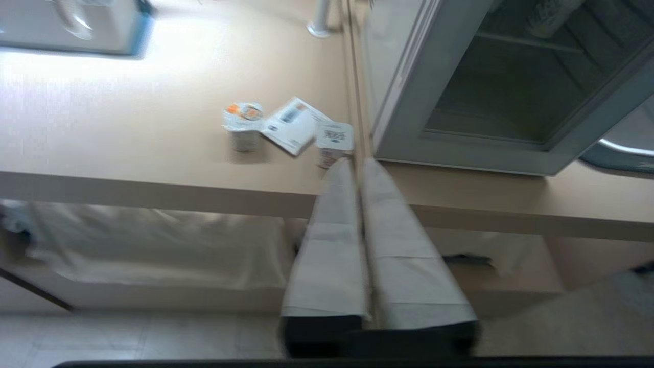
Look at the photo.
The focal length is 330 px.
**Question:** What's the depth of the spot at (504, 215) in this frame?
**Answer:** Approximately 61.0 cm

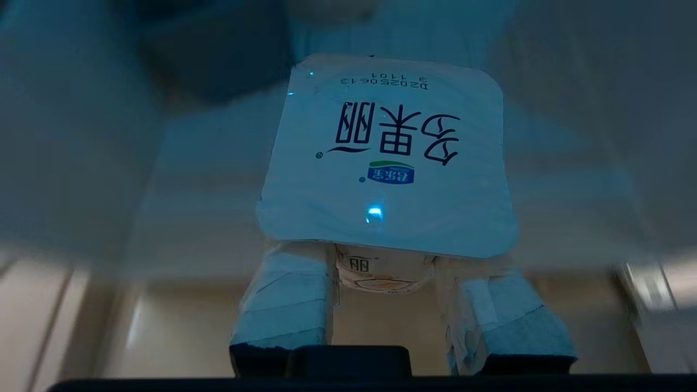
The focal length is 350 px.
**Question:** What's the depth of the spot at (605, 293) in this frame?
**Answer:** Approximately 22.8 cm

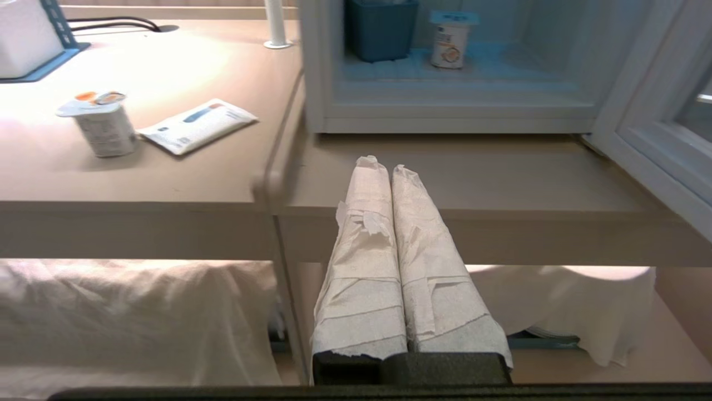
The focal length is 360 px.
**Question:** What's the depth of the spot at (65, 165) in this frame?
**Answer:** Approximately 41.2 cm

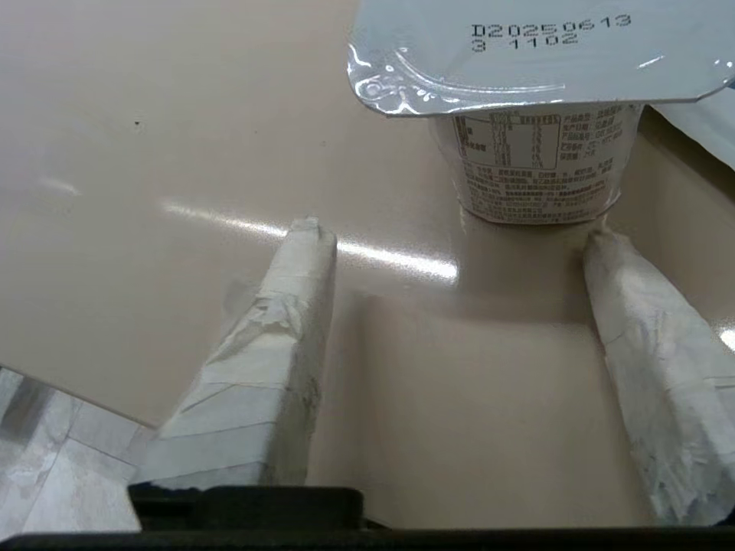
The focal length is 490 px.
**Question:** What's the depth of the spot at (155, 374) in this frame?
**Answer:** Approximately 15.0 cm

